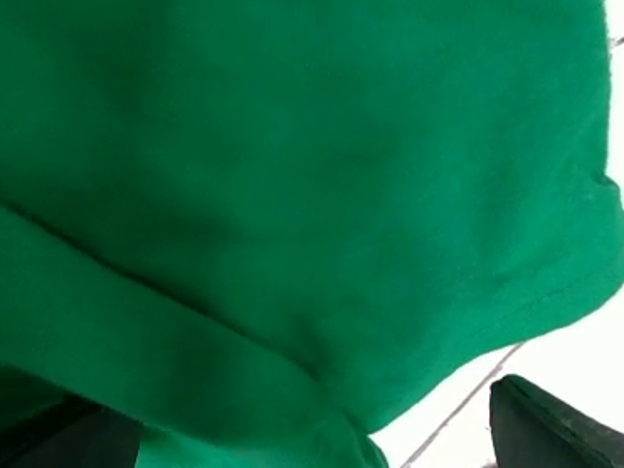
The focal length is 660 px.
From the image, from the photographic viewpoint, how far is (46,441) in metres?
0.103

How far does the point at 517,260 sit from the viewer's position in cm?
14.2

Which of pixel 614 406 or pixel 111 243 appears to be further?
pixel 614 406

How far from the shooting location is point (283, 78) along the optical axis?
9.7 centimetres

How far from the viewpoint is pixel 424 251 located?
0.129m

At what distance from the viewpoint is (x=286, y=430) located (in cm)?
14.1

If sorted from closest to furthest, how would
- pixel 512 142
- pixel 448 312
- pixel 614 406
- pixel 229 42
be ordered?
pixel 229 42
pixel 512 142
pixel 448 312
pixel 614 406

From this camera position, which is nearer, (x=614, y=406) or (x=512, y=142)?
(x=512, y=142)

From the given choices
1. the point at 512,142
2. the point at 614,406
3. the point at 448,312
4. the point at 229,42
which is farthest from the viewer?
the point at 614,406

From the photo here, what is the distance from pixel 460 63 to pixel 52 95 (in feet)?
0.198

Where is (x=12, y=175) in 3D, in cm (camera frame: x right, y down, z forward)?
(-4.2, -0.8, 9.5)

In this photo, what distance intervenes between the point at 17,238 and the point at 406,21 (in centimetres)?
6.5

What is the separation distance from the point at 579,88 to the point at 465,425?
20.5 centimetres

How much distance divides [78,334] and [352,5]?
0.217 feet

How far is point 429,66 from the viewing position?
0.341 feet

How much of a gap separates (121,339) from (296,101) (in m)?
0.050

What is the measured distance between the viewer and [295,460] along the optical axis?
0.147 metres

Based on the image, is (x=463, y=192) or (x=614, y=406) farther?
(x=614, y=406)

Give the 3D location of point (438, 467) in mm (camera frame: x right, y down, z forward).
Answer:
(66, 121, 330)

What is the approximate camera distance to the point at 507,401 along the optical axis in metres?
0.126

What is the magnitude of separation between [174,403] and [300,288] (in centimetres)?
3.2

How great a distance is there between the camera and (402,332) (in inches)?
5.53

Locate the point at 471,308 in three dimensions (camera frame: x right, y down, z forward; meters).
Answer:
(0.036, 0.017, 0.145)
